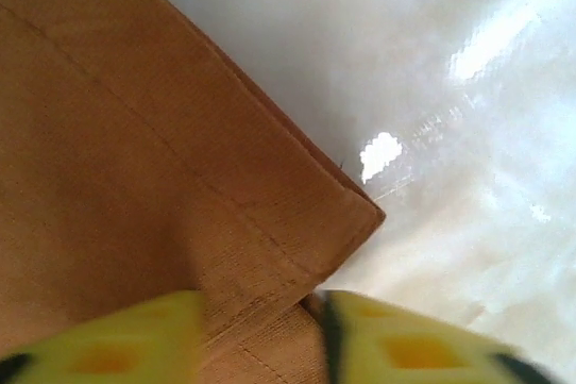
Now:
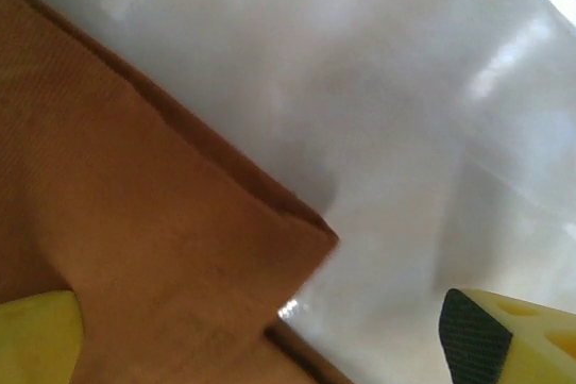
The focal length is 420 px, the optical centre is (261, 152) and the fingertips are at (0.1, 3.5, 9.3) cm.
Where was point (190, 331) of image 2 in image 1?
[232, 297]
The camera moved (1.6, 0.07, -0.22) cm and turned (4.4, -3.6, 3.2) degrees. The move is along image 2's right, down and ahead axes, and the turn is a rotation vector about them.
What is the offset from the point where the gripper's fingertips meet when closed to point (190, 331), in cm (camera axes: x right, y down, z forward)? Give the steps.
Match in image 1: (232, 297)
Lens distortion: small
Without the rotation = (232, 297) rotated by (-4.4, 3.6, -3.2) degrees = (267, 335)
Disparity in x = 267 - 190 = 77 px
Pixels from centre = 267 - 261 = 6 px
Depth = (focal length × move right - pixels from centre × move ahead) / disparity = (420 × 1.6 - 6 × (-0.22)) / 77 = (672 - (-1.32)) / 77 = 673.32 / 77 = 8.7 cm
Right of the camera = (x - centre x) × depth / focal length = (190 - 261) × 8.7 / 420 = -1.5 cm
Down from the camera = (y - centre y) × depth / focal length = (331 - 152) × 8.7 / 420 = 3.7 cm
Offset = (right, down, depth) - fingertips = (-1.5, 3.7, 8.7) - (0.1, 3.5, 9.3) = (-1.6, 0.2, -0.6) cm
Between the fingers? yes
